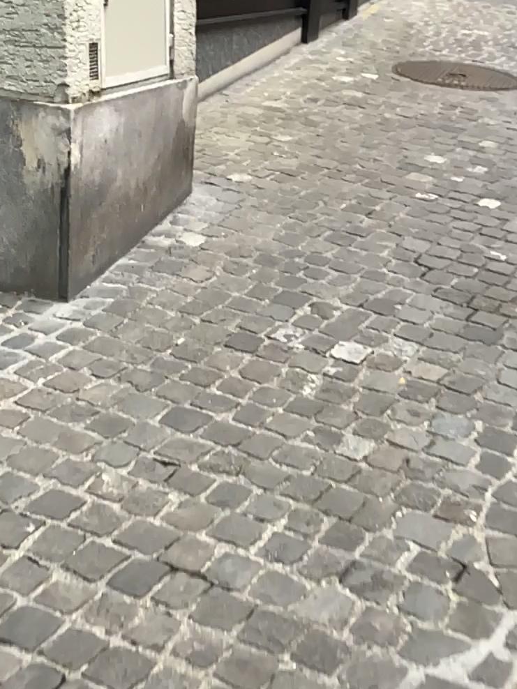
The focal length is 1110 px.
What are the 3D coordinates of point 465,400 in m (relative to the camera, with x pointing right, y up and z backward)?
(0.50, -0.14, -2.66)

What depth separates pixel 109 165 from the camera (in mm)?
3154

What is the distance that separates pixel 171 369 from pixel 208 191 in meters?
1.33

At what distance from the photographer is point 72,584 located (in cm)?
202

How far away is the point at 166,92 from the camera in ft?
11.3

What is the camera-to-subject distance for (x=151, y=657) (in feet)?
6.10

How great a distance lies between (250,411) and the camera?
260 cm

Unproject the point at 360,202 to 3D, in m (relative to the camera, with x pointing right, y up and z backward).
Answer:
(0.36, 0.51, -3.94)

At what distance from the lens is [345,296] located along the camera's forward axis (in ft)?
10.5

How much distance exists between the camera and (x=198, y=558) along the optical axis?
2107 millimetres

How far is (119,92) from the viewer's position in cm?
311

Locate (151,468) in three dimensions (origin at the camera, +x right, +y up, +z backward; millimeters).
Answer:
(-226, -263, -2375)

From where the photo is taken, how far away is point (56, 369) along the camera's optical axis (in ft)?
9.01
